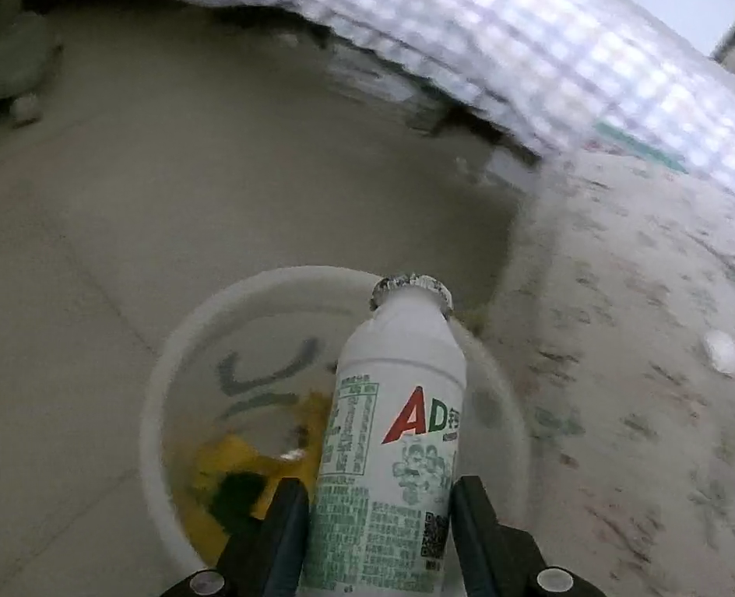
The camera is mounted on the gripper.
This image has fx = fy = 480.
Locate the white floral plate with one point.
not in view
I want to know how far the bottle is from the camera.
about 4.0 inches
